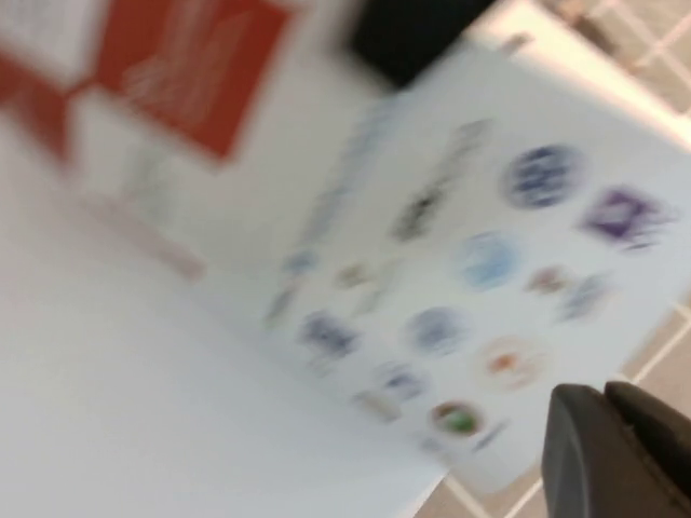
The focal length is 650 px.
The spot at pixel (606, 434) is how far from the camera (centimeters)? 9.1
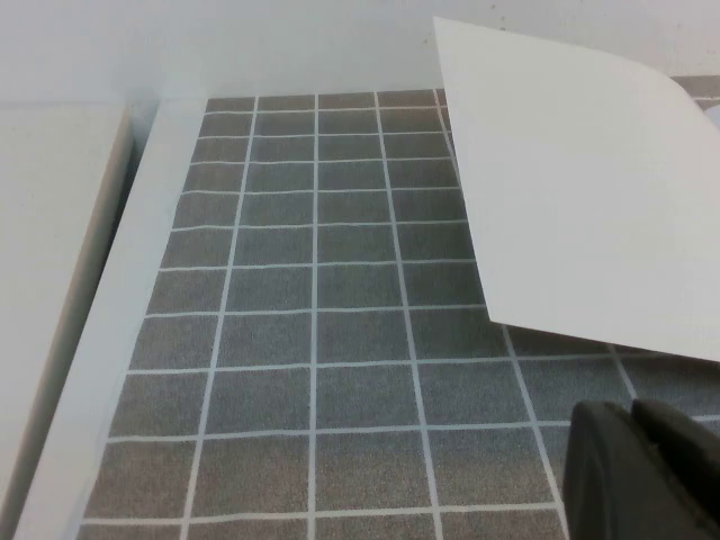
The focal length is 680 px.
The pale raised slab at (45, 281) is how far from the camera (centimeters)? 37.7
